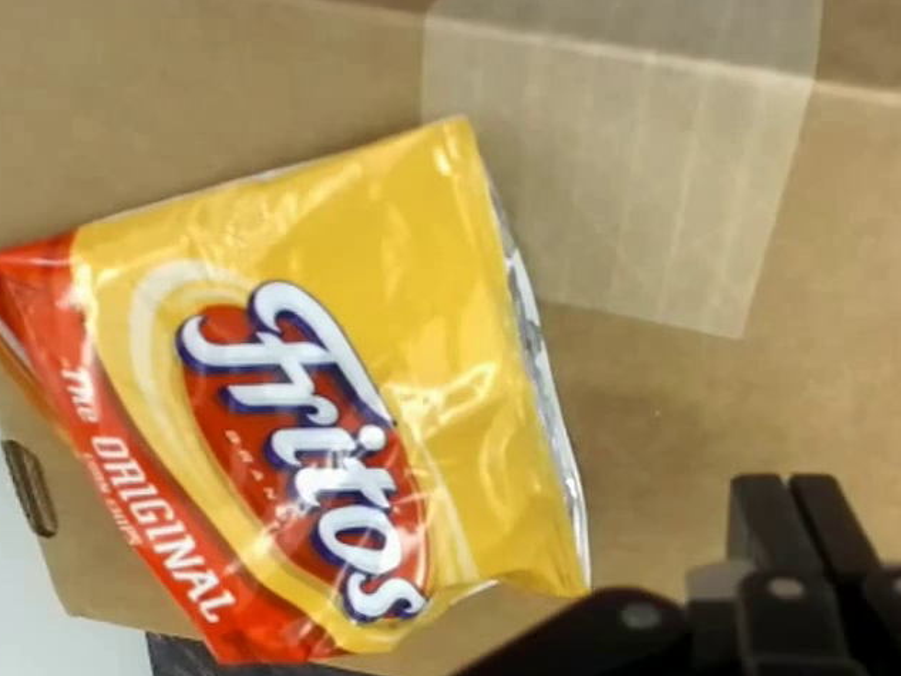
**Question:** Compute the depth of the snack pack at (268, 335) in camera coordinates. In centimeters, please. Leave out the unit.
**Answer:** 22.5

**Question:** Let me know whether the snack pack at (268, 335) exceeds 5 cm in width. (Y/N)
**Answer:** Y

